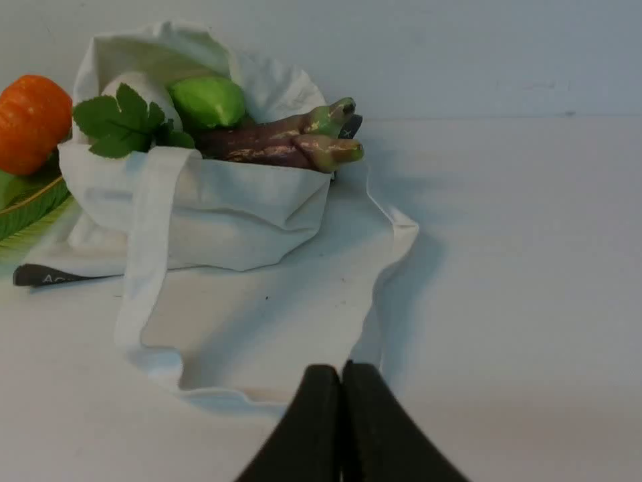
I want the one farther from the camera, the point at (61,217) or the point at (279,333). Answer in JSON.
Answer: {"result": "point at (61,217)"}
Let me check the distance from the point at (310,318) to the point at (505,222). (in centimetres) Answer in JSON.
Answer: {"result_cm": 16.1}
How far off is the point at (61,217) from the point at (295,328)? (in centimetres) Answer in JSON.
Answer: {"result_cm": 20.7}
